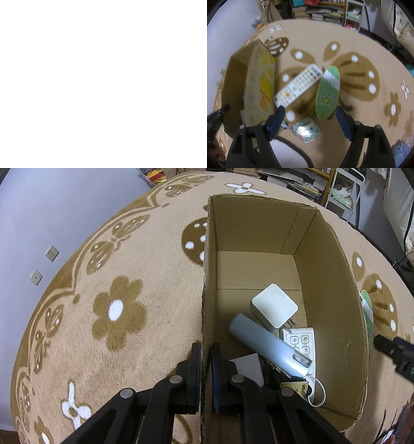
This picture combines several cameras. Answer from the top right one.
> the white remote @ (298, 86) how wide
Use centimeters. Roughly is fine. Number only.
5
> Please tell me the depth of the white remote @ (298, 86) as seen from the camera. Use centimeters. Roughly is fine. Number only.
19
